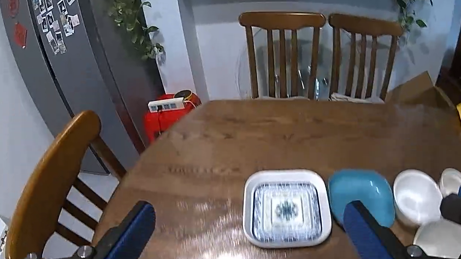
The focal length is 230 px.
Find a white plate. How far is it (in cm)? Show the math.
Location: (286, 211)
Endpoints: (243, 210), (329, 207)
Apparent size = sqrt((329 - 243)^2 + (210 - 207)^2) = 86 px
True size: about 15.8 cm
Depth = focal length * true size / apparent size = 230 * 15.8 / 86 = 42.3 cm
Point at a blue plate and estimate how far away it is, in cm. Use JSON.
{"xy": [348, 184], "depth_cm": 42.1}
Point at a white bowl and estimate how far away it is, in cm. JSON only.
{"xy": [418, 196], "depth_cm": 36.8}
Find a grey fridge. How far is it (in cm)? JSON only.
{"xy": [77, 63], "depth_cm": 81.6}
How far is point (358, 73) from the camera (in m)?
1.20
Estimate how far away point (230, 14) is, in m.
1.21
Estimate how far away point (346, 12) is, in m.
1.12
